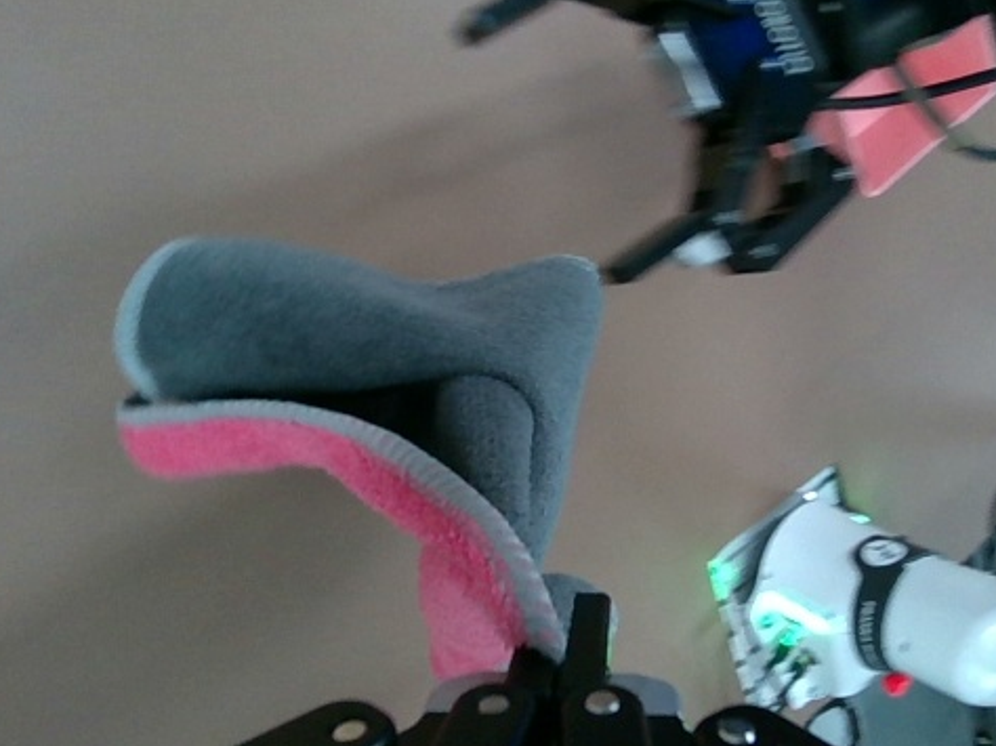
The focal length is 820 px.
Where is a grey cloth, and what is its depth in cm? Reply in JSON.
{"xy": [469, 366], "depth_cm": 19.0}
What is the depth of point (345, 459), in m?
0.15
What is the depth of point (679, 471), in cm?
76.4
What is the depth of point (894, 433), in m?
0.98
